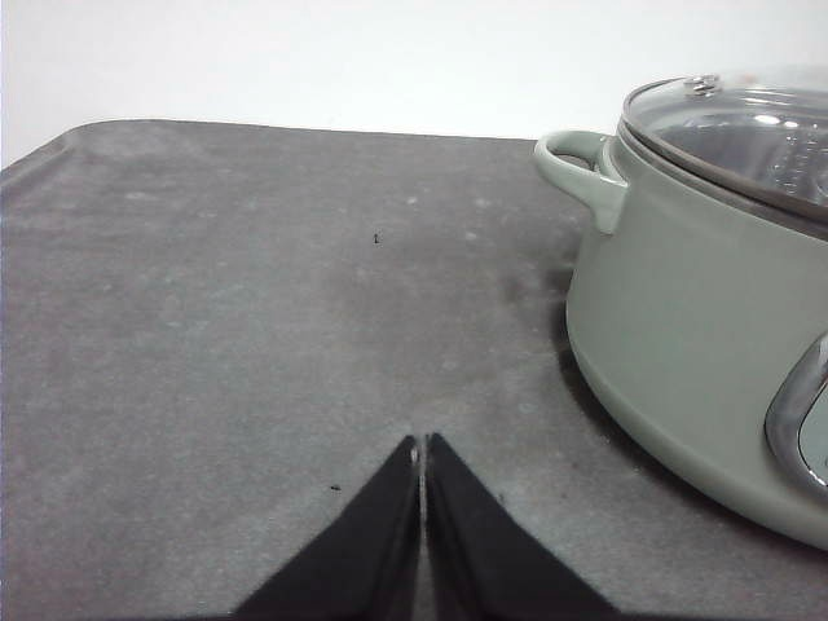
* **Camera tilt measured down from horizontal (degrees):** 33
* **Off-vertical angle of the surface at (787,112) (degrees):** 37
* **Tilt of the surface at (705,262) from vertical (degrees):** 3
